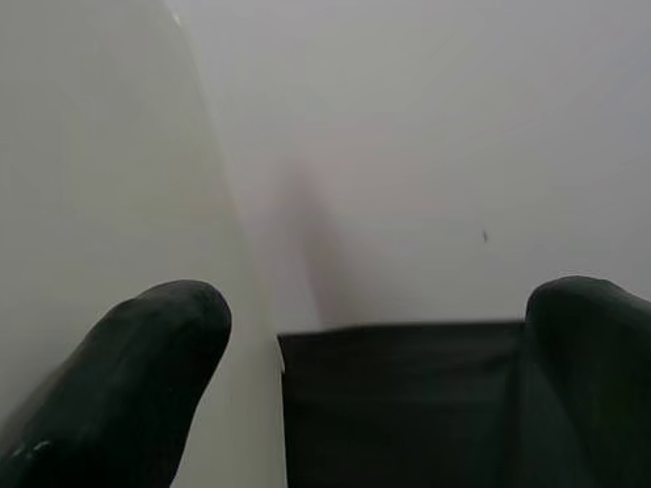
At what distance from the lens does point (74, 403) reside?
0.061 metres

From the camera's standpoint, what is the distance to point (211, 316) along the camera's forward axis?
0.092m

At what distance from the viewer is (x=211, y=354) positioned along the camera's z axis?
9.3 cm

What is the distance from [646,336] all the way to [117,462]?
0.225ft

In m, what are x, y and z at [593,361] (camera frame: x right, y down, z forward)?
(0.041, 0.018, 0.079)

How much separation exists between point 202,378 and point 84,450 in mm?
33

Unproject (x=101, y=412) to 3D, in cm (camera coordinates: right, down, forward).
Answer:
(-2.5, 1.9, 6.1)

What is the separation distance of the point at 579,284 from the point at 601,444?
0.027m

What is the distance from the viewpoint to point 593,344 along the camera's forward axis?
0.262 feet

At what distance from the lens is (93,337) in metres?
0.072

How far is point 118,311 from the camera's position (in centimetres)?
7.8

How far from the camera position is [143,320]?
7.6 cm

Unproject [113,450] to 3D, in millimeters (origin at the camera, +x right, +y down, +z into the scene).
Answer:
(-24, 23, 60)

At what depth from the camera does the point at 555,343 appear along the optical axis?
0.301ft

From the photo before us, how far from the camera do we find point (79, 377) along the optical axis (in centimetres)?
6.5
